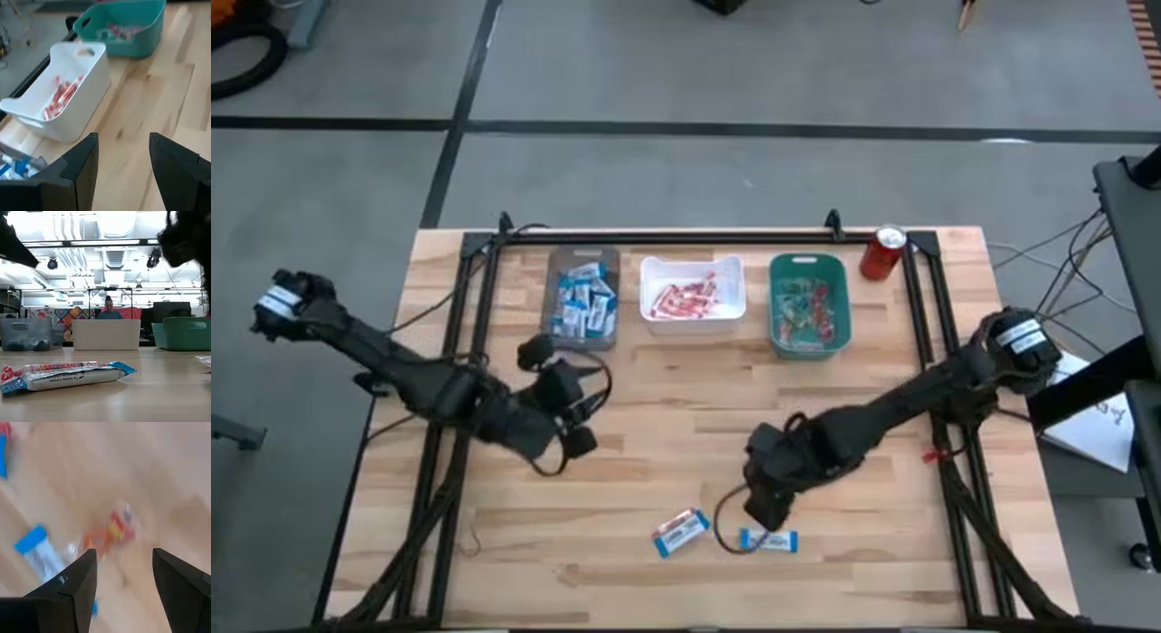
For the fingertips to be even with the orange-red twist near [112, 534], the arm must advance 5.4cm.
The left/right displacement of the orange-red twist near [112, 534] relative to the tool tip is 1.0cm left.
